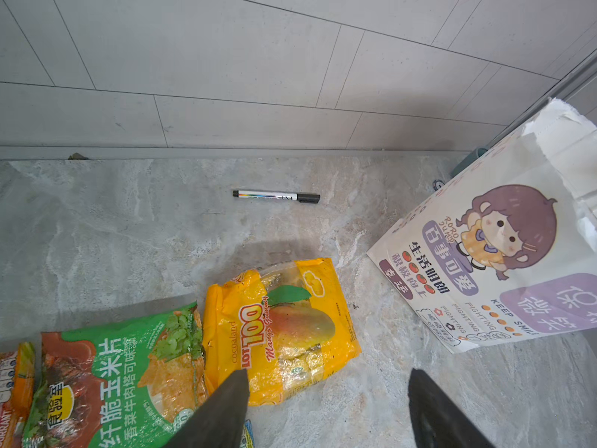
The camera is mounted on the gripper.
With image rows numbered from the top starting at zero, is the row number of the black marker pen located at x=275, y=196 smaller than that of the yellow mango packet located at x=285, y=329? yes
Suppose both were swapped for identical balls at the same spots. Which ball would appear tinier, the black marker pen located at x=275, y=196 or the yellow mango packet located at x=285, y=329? the black marker pen
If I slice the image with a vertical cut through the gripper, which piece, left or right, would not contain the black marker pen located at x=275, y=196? right
